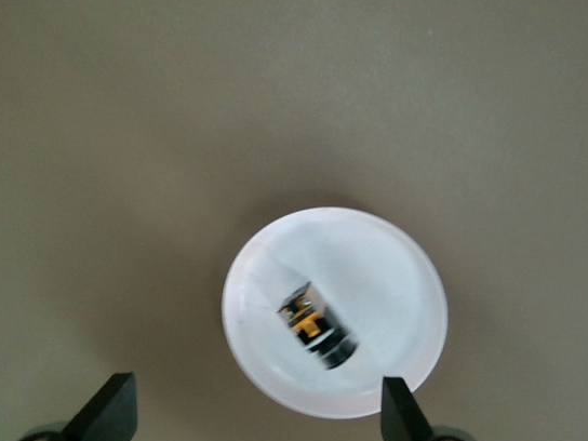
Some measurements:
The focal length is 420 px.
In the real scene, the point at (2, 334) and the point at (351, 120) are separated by 414 mm, point to point.
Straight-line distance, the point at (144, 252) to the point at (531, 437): 376 mm.
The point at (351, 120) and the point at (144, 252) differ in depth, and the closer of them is the point at (351, 120).
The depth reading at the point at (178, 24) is 346 mm.
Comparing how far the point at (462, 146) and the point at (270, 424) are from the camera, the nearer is the point at (462, 146).
